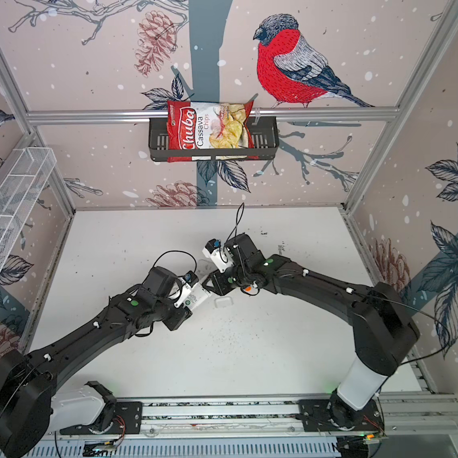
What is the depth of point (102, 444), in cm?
71.7
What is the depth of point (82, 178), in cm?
117.4
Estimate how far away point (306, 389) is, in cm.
79.5
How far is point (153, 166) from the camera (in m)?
1.134
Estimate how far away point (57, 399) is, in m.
0.516
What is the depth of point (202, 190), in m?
1.230
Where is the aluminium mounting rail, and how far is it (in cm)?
(430, 414), 75.3 cm
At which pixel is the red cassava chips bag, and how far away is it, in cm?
(192, 125), 88.5 cm
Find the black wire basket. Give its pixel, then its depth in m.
(266, 137), 0.960 m
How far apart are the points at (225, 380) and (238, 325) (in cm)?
16.3
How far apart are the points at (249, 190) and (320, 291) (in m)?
0.749
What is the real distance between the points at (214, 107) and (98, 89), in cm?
37.2
